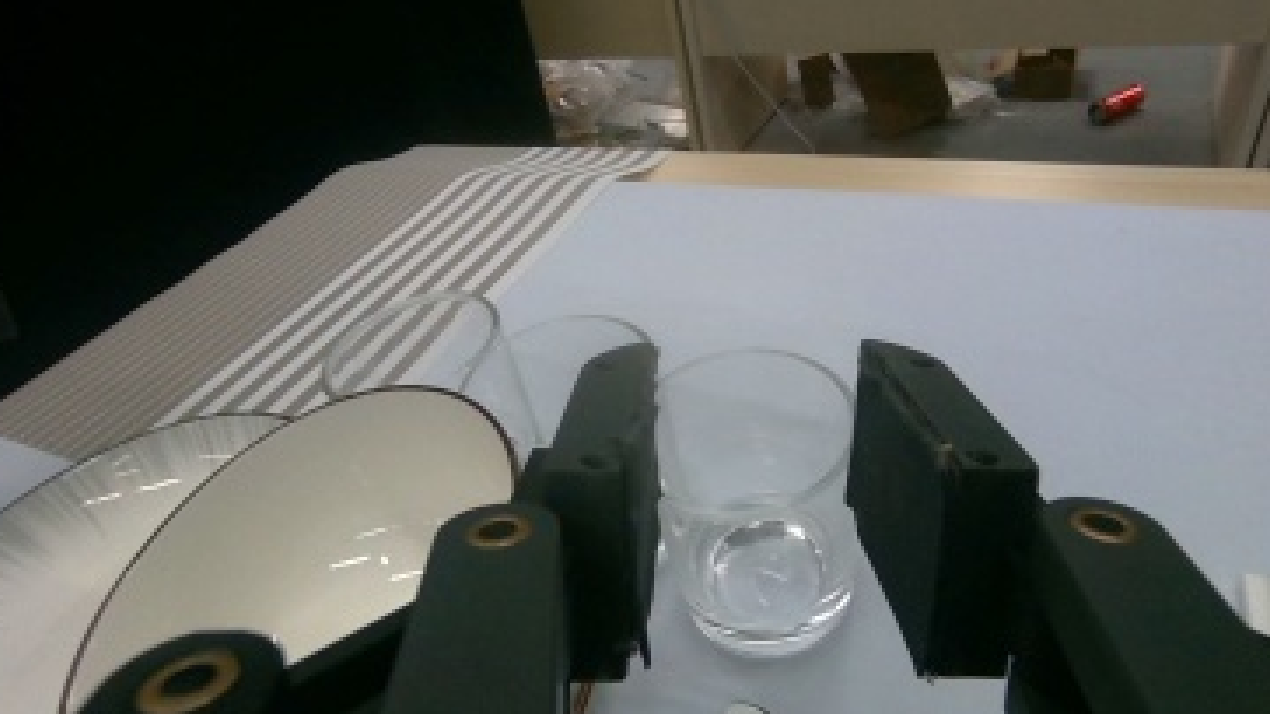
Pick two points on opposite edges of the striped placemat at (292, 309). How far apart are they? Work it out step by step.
True size ≈ 44.9 cm
Edge pixels: (58, 454), (555, 148)
Size in the image = √((555 - 58)² + (454 - 148)²) = 584 px
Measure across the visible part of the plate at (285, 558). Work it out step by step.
True size ≈ 11.3 cm
Edge pixels: (82, 653), (501, 434)
Size in the image = √((501 - 82)² + (653 - 434)²) = 473 px
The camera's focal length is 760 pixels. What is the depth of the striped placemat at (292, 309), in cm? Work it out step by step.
Distance from the camera = focal length · true size / size in the image = 760 · 44.9 / 584 = 58.4 cm
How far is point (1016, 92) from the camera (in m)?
2.138
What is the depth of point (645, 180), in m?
0.632
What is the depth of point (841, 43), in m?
1.707
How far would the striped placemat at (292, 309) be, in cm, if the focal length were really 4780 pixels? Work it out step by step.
Distance from the camera = focal length · true size / size in the image = 4780 · 44.9 / 584 = 367.5 cm
